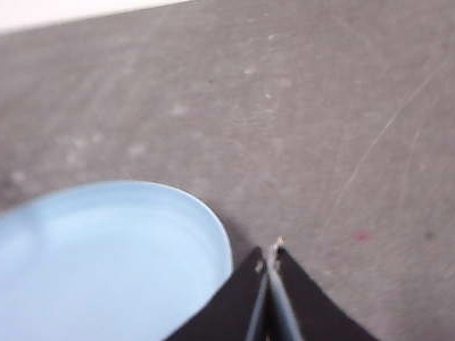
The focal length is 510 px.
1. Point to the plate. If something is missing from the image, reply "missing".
<89, 276>
